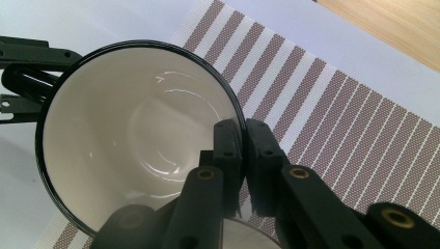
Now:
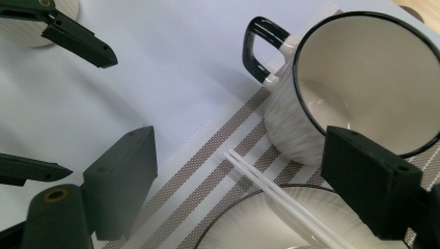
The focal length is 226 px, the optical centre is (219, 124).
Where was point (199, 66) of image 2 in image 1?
hidden
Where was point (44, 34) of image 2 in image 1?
moved
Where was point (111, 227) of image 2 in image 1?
on the gripper
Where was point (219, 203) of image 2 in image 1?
hidden
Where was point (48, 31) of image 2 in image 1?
moved
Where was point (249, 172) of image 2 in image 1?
hidden
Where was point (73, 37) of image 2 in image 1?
moved
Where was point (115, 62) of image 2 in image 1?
moved
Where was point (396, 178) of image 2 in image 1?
on the gripper
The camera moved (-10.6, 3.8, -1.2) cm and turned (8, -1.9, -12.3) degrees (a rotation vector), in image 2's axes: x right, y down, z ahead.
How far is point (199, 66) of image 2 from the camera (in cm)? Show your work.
Match in image 1: hidden, so can't triangulate
Depth ≈ 23.2 cm
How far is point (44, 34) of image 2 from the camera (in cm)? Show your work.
Match in image 1: it moved, so can't triangulate
Depth ≈ 13.4 cm
